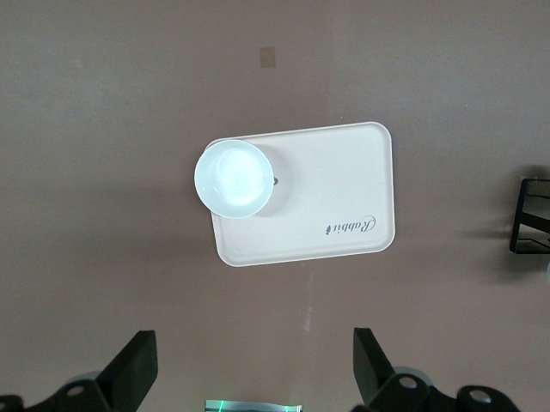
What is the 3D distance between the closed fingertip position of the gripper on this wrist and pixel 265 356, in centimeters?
51.0

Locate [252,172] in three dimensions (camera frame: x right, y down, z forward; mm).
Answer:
(-41, -60, 530)

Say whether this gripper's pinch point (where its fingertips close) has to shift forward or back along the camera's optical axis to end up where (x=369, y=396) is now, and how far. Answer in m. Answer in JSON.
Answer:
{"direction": "back", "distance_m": 0.045}

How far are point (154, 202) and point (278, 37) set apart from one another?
33.4 cm

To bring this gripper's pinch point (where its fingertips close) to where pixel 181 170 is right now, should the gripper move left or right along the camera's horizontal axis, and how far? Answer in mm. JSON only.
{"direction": "left", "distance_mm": 148}

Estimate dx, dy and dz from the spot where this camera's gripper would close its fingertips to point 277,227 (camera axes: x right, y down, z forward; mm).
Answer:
(9, -33, 407)

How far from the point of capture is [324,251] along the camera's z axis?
579 mm

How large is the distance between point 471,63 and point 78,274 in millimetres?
746

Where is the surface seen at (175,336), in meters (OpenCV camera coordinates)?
(-0.190, 0.236, 0.617)

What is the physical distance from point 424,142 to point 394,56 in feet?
0.472

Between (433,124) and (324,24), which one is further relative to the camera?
(433,124)

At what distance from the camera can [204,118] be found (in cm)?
53.2

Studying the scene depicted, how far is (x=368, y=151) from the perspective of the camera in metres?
0.542

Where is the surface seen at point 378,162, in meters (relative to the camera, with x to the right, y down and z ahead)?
(0.165, -0.077, 0.545)

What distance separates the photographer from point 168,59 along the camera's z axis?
51.3cm

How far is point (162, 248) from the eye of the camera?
22.83 inches

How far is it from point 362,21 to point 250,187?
0.305 meters

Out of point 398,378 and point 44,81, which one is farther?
point 44,81

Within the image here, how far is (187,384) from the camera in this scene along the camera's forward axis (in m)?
0.640

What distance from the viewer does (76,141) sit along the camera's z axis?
540 millimetres

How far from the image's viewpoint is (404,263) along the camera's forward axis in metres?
0.587

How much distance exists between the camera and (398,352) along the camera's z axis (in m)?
0.625

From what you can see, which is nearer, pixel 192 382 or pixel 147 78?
pixel 147 78

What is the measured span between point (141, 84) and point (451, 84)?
48.9 centimetres

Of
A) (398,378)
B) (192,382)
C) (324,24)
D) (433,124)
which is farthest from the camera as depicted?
(192,382)

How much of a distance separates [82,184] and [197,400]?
0.459 m

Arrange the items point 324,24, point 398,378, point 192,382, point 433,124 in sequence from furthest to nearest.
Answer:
point 192,382, point 433,124, point 324,24, point 398,378
